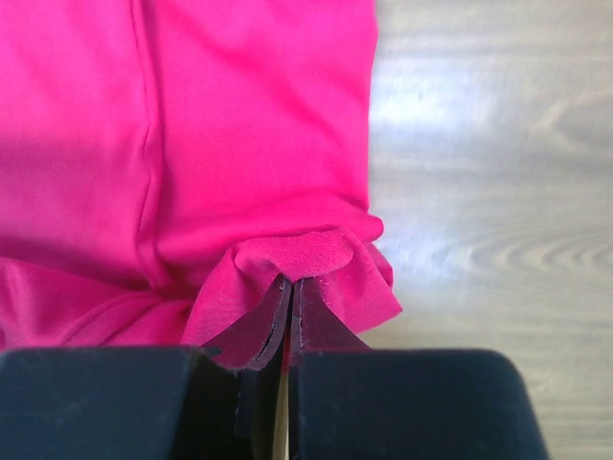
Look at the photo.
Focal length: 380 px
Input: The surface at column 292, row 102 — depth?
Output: 16.5 centimeters
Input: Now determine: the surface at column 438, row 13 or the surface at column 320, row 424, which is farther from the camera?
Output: the surface at column 438, row 13
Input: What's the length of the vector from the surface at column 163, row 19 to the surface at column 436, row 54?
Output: 12.2 centimeters
